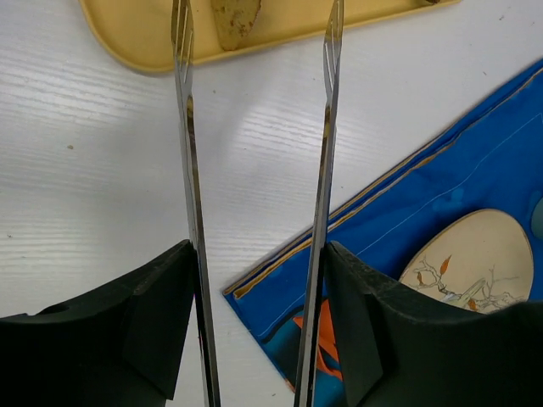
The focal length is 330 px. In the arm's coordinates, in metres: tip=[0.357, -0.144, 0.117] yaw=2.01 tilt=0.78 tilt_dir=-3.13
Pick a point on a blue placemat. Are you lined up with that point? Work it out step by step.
Blue placemat: pixel (484, 163)
Where the gripper would land if lowered vertically: (213, 205)
Gap right in the image ≈ 0.270 m
Gap up in the image ≈ 0.024 m
Image right, in the arm's axes = (cos(yaw), sin(yaw)) = (cos(2.01), sin(2.01)) = (-0.425, 0.905)
Image up, in the arm's axes = (-sin(yaw), cos(yaw)) = (-0.905, -0.425)
Move = gap right × image right + gap up × image up = 0.270 × (-0.425, 0.905) + 0.024 × (-0.905, -0.425) = (-0.136, 0.234) m
Goal = tip + move = (0.357, -0.144) + (-0.136, 0.234) = (0.221, 0.090) m
Length of the move = √((-0.136)² + 0.234²) = 0.271 m
Lined up (within 0.02 m)? 0.271 ≥ 0.02, so no
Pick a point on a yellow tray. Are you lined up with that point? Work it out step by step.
Yellow tray: pixel (131, 29)
Where the gripper would land if lowered vertically: (213, 205)
Gap right in the image ≈ -0.047 m
Gap up in the image ≈ 0.115 m
Image right, in the arm's axes = (cos(yaw), sin(yaw)) = (cos(2.01), sin(2.01)) = (-0.425, 0.905)
Image up, in the arm's axes = (-sin(yaw), cos(yaw)) = (-0.905, -0.425)
Move = gap right × image right + gap up × image up = -0.047 × (-0.425, 0.905) + 0.115 × (-0.905, -0.425) = (-0.084, -0.091) m
Goal = tip + move = (0.357, -0.144) + (-0.084, -0.091) = (0.273, -0.235) m
Length of the move = √((-0.084)² + (-0.091)²) = 0.124 m
Lined up (within 0.02 m)? 0.124 ≥ 0.02, so no
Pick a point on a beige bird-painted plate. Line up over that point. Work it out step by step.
Beige bird-painted plate: pixel (476, 266)
Where the gripper would land if lowered vertically: (213, 205)
Gap right in the image ≈ 0.278 m
Gap up in the image ≈ -0.088 m
Image right, in the arm's axes = (cos(yaw), sin(yaw)) = (cos(2.01), sin(2.01)) = (-0.425, 0.905)
Image up, in the arm's axes = (-sin(yaw), cos(yaw)) = (-0.905, -0.425)
Move = gap right × image right + gap up × image up = 0.278 × (-0.425, 0.905) + (-0.088) × (-0.905, -0.425) = (-0.039, 0.289) m
Goal = tip + move = (0.357, -0.144) + (-0.039, 0.289) = (0.318, 0.145) m
Length of the move = √((-0.039)² + 0.289²) = 0.292 m
Lined up before the move (within 0.02 m)? 0.292 ≥ 0.02, so no
